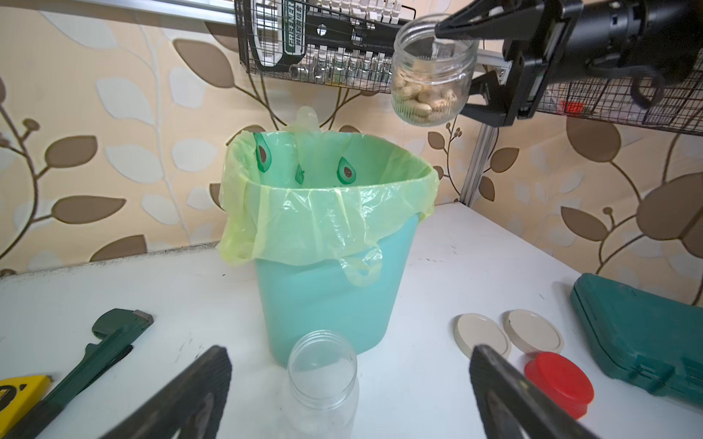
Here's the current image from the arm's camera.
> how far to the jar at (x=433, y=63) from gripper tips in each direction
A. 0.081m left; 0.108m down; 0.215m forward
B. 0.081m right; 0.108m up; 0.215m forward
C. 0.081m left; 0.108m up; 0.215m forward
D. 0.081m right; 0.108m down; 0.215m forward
B
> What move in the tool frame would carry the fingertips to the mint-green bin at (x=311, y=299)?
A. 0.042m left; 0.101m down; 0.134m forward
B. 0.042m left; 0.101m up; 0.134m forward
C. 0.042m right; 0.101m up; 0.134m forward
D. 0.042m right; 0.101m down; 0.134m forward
A
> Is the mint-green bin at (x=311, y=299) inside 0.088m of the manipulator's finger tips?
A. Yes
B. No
B
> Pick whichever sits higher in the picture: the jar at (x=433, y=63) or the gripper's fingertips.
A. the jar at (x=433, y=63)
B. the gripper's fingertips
A
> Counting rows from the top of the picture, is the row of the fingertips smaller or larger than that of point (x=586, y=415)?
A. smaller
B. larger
A
